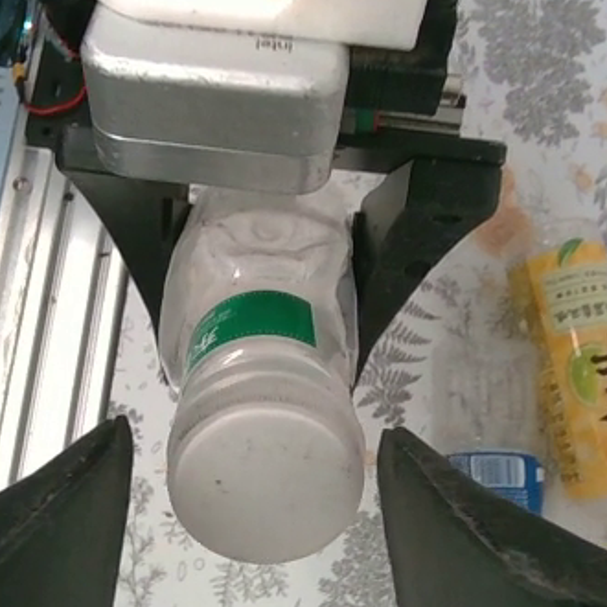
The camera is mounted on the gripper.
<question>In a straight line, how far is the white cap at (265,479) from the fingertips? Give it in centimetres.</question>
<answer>0.9 cm</answer>
